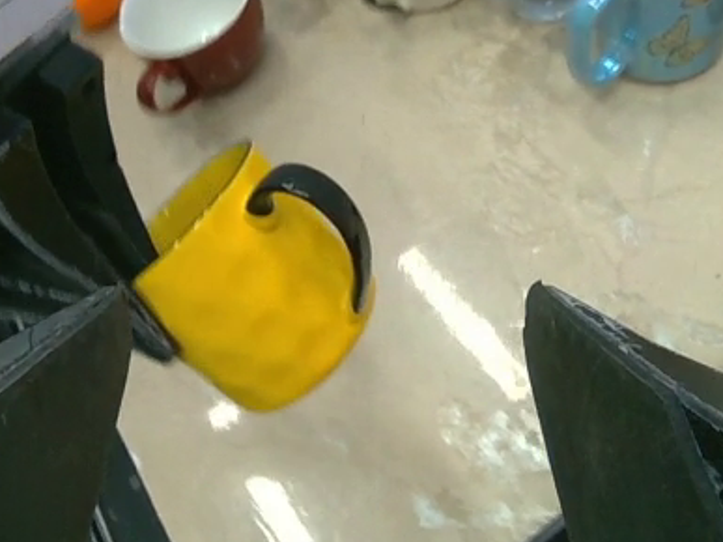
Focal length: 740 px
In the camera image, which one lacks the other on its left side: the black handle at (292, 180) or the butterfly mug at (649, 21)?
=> the black handle
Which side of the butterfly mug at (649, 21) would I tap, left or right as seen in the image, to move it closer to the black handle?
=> right
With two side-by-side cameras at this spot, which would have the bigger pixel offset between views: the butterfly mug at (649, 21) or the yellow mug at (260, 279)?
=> the yellow mug
